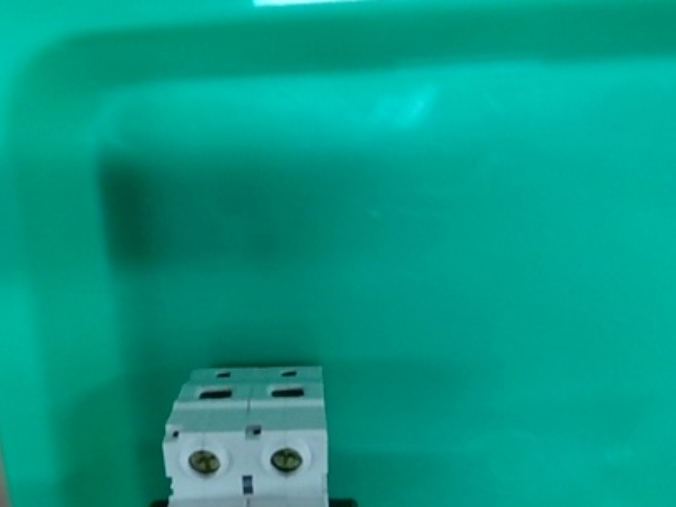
- What's the z-distance of the spot at pixel (670, 192) from the camera in centimetres? Roughly is fine.
= 17
- Calculate the distance from the spot at pixel (501, 434) to the spot at pixel (670, 192). In centimetres, please. Roughly is fine.
= 8
- camera to the spot at pixel (481, 486) distance pls
In centimetres, please. Roughly is fine.
= 19
- What distance separates the spot at pixel (501, 434) from the camera in centimetres? Roughly is fine.
= 19
- At what distance from the camera does the spot at pixel (459, 372) appear in centimetres? Roughly is fine.
= 18
- Tell me the distance from the viewpoint to the spot at pixel (671, 256). In centimetres, please. Roughly is fine.
= 18
